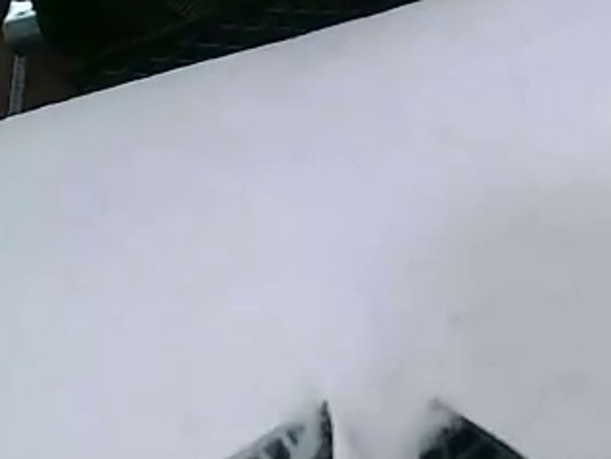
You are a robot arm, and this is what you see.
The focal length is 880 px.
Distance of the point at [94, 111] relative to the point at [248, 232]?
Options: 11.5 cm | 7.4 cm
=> 11.5 cm
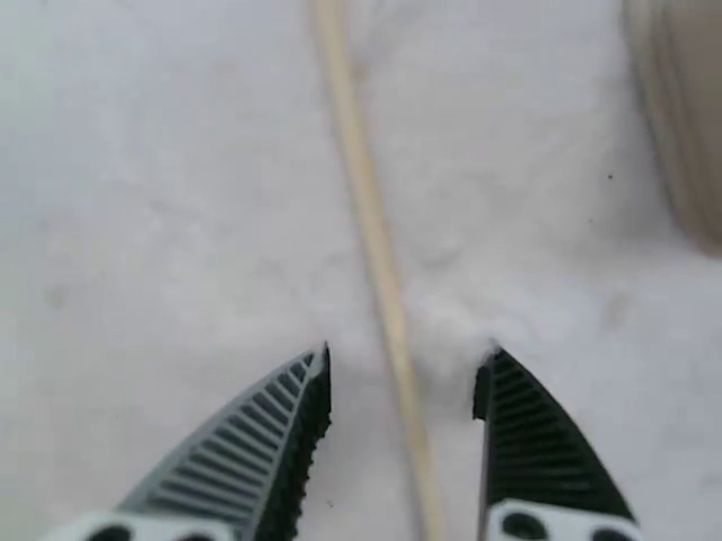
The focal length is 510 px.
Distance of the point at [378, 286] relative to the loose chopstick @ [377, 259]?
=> 0.7 cm
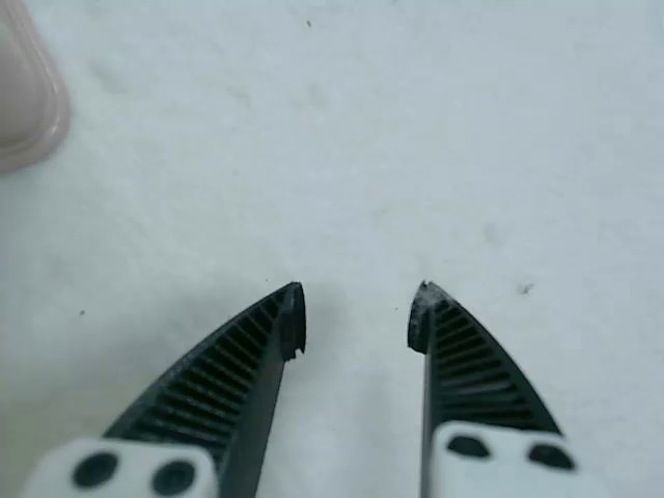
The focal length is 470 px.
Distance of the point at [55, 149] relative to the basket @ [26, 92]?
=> 2.0 cm
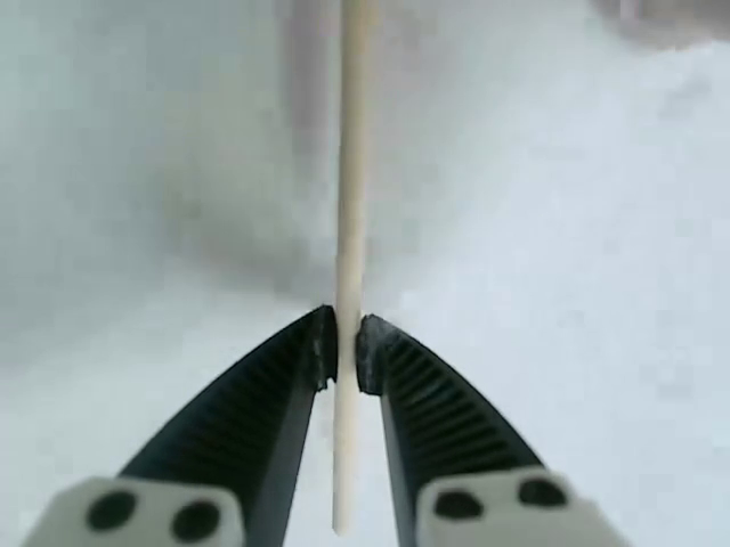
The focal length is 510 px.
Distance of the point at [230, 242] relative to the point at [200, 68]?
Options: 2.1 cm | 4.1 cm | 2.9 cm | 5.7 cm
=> 4.1 cm
